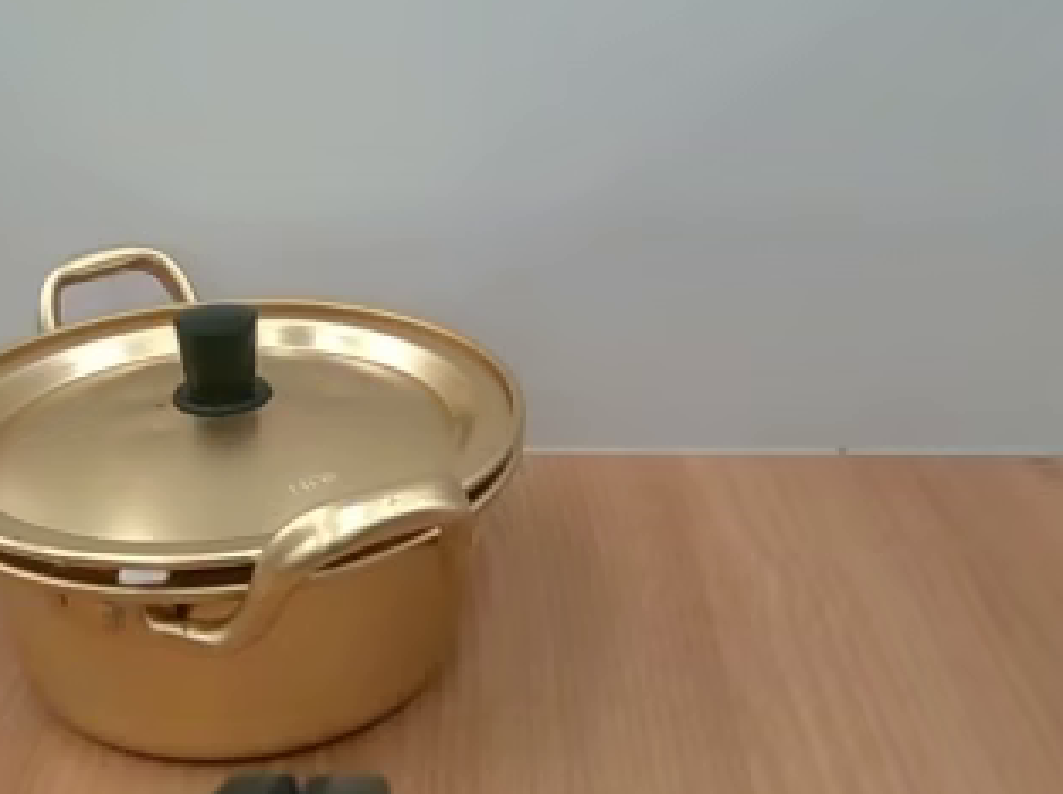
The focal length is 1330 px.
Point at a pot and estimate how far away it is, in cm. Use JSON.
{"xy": [215, 507], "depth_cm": 31.6}
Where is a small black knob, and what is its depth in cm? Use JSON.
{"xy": [215, 337], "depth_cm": 35.7}
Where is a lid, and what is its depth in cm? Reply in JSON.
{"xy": [134, 439], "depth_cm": 35.1}
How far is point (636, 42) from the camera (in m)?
0.429
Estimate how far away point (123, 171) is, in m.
0.458
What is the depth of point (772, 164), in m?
0.448
